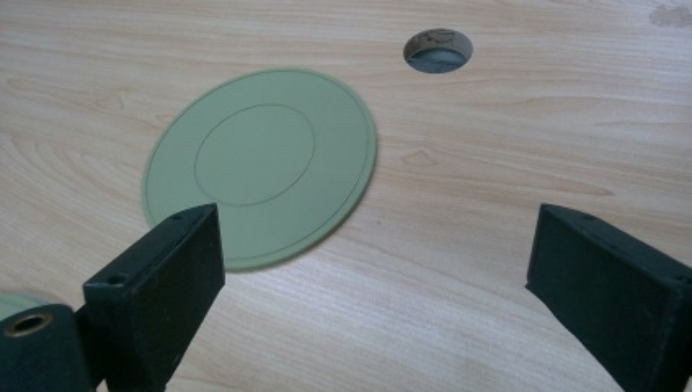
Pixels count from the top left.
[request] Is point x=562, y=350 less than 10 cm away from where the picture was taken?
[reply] no
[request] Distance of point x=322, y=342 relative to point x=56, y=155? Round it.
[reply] approximately 26 cm
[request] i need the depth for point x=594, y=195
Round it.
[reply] approximately 19 cm
